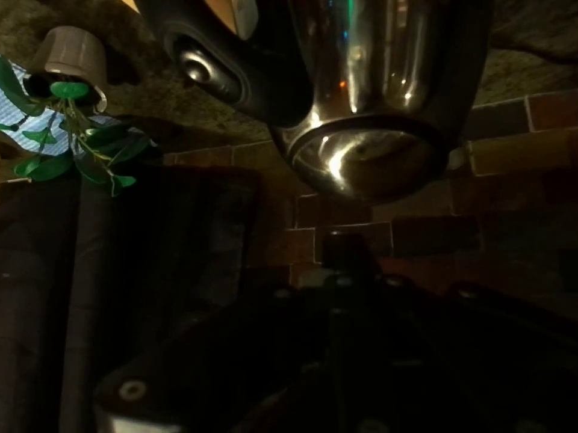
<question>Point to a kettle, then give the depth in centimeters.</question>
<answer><360, 89>, 22 centimeters</answer>
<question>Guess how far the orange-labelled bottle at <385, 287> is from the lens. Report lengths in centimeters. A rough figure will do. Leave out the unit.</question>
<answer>not in the image</answer>
